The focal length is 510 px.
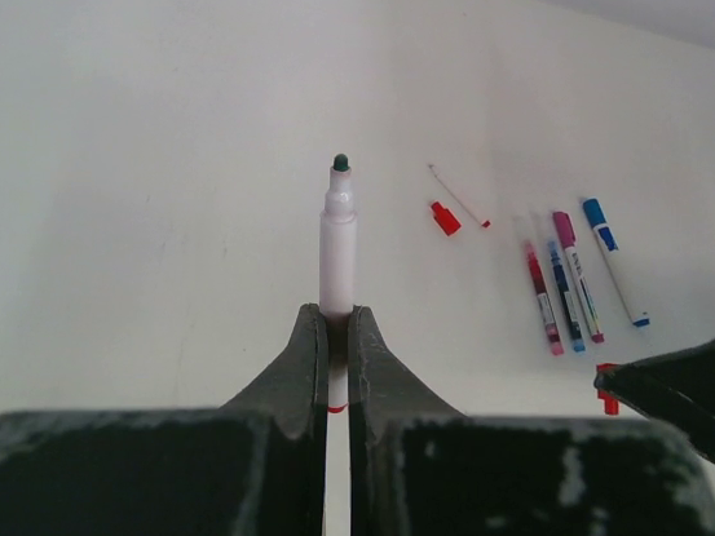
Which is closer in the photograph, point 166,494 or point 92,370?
point 166,494

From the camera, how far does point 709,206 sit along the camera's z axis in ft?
2.05

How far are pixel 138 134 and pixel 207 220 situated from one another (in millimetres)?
101

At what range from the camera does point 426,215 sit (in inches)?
19.25

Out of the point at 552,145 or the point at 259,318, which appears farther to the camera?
the point at 552,145

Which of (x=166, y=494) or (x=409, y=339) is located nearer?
(x=166, y=494)

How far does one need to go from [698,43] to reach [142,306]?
88.9 centimetres

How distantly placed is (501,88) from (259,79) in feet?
0.95

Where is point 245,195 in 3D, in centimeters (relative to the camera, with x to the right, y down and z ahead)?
(-9.9, -6.4, 43.9)

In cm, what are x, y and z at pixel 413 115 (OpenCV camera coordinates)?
(5.9, -16.3, 53.6)

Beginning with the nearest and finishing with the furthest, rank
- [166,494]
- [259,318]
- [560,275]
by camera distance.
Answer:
[166,494], [259,318], [560,275]

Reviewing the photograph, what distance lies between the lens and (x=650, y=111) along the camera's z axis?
2.195ft

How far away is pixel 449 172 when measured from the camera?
519 mm

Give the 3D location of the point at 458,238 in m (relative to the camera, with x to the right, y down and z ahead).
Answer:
(0.097, -0.029, 0.490)

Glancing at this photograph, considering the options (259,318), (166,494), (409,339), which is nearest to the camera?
(166,494)

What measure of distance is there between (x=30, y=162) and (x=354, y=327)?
0.39 m

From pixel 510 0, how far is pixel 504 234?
0.38 metres

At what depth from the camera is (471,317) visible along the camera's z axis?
0.46 metres

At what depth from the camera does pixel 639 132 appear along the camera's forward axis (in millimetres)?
643

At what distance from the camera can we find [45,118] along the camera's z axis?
1.348 feet

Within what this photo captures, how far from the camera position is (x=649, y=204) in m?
0.59

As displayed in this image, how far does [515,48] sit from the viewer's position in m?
0.64

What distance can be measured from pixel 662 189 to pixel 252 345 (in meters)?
0.53
